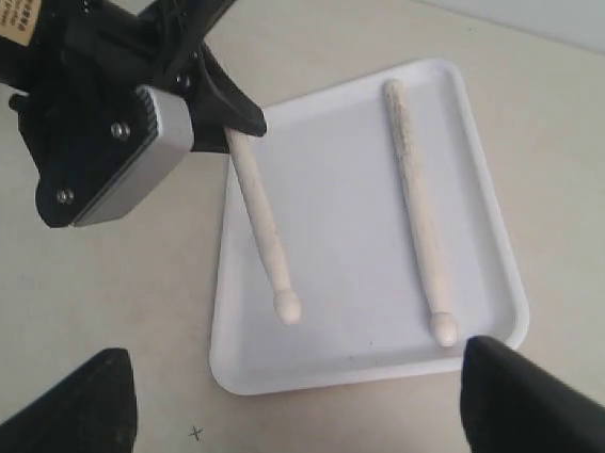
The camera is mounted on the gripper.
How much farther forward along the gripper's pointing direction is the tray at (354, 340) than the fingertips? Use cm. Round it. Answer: 19
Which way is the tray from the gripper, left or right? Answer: right
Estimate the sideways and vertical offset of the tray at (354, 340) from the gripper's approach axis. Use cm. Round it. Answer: right: 4, down: 10
